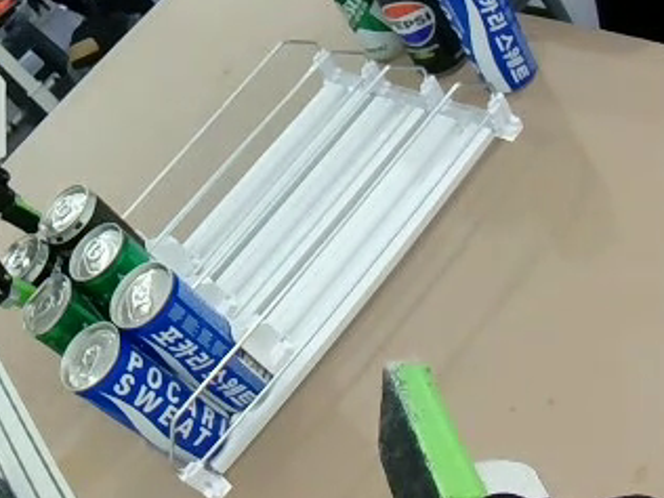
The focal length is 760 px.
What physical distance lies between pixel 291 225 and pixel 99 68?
1.910ft

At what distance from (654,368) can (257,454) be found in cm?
28.9

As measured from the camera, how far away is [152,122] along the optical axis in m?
0.91

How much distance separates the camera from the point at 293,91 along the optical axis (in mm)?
798

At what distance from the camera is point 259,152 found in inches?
30.29

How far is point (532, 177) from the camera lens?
1.914 ft

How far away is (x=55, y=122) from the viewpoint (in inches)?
41.61

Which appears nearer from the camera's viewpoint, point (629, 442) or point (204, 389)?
point (629, 442)

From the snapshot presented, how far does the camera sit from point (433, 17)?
64.8 cm

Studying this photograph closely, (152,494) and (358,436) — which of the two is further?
(152,494)

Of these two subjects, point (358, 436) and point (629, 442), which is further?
point (358, 436)

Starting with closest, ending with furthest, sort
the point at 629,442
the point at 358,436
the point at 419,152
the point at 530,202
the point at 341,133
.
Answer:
the point at 629,442, the point at 358,436, the point at 530,202, the point at 419,152, the point at 341,133

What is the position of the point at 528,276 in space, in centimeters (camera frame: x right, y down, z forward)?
(14.1, 2.0, 53.4)

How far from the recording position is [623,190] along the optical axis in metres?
0.54

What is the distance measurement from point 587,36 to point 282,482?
1.491ft

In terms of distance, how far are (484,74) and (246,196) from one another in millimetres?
251

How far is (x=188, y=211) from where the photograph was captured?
29.96 inches

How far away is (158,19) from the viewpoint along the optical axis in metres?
1.09

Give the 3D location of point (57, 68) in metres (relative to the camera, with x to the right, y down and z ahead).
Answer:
(-1.195, -0.791, 3.130)

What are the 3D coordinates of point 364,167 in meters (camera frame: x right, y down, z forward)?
(0.029, -0.072, 0.672)

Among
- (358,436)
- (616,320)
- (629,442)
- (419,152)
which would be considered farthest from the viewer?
(419,152)

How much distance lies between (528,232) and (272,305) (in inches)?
8.50

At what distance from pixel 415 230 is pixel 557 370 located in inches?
6.77
